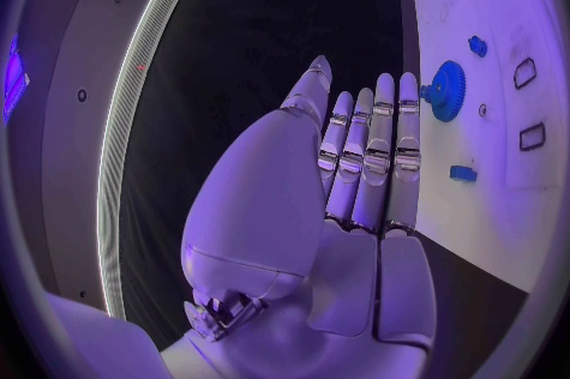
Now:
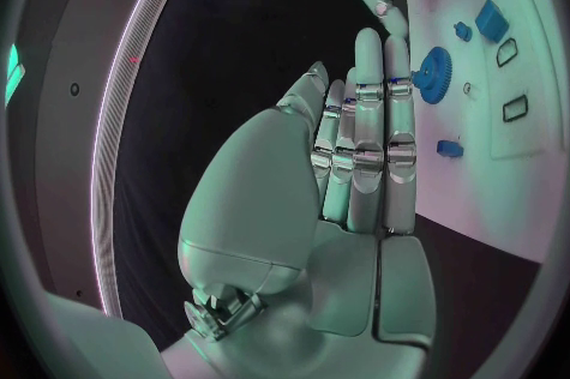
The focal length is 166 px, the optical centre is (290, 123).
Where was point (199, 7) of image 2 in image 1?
[205, 16]
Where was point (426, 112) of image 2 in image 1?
[438, 131]
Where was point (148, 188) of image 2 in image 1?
[153, 196]
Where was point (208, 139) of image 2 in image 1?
[213, 150]
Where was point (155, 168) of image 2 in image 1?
[160, 176]
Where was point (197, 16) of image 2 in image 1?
[203, 25]
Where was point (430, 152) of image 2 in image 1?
[441, 176]
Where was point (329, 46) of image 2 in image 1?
[336, 55]
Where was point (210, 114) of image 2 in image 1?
[216, 124]
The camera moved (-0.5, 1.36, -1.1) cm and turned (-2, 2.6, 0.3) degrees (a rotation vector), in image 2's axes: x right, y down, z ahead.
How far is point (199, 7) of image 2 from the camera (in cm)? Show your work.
In image 1: (205, 16)
Lens distortion: too large to triangulate
Depth by eye ~ 73.8 cm
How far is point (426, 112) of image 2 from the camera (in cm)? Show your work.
In image 1: (438, 131)
Lens distortion: too large to triangulate
Depth by eye ~ 18.9 cm
